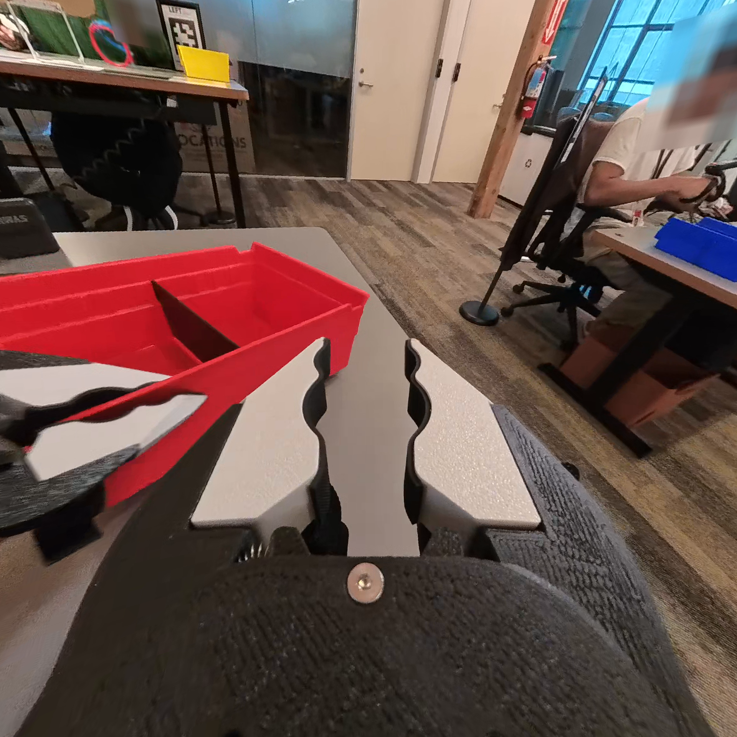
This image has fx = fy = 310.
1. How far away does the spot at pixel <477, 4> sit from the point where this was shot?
Its depth is about 3182 millimeters.
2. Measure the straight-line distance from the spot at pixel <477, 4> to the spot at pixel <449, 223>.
Just about 2294 millimeters.
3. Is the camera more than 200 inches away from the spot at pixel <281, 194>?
No
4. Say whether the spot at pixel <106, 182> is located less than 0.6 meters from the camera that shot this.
No
